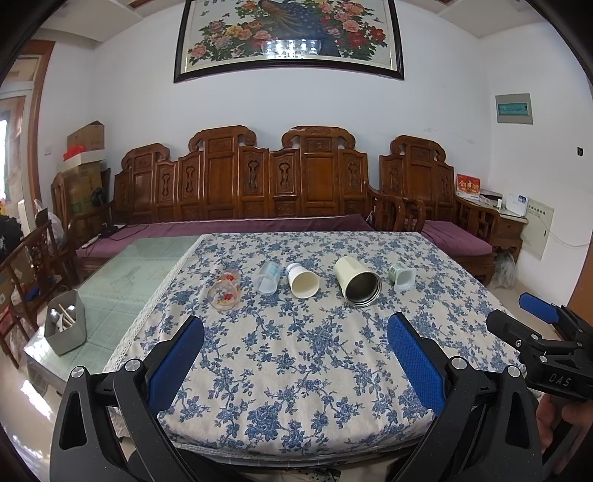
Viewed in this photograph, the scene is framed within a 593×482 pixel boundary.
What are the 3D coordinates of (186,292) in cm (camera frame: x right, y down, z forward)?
(-29.2, 10.8, 55.1)

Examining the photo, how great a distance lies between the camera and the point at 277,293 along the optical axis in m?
0.565

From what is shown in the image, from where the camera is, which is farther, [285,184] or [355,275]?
[285,184]

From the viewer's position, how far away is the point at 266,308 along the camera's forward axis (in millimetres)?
512

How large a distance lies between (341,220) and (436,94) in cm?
144.7

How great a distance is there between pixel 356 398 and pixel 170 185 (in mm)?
1795

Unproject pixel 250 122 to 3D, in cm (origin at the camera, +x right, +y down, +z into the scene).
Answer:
(-33.1, -94.5, 145.5)

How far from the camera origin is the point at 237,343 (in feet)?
1.332

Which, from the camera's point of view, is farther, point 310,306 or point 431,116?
point 431,116

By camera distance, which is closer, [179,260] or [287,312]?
[287,312]

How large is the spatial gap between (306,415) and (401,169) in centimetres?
172.1

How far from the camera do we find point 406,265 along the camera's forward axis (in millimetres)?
691

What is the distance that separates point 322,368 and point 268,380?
0.311 feet

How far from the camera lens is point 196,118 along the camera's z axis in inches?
55.66

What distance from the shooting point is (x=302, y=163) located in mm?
1517

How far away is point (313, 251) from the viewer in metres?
0.794

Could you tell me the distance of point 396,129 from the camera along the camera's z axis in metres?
1.464

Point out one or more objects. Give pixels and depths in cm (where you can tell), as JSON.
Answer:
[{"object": "counter", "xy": [297, 371], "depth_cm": 35.2}, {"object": "carved wooden bench", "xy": [259, 185], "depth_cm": 154.9}, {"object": "grey utensil holder", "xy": [65, 326]}, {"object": "framed floral painting", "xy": [289, 37]}, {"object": "blue floral tablecloth", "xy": [297, 352], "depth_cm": 39.0}]
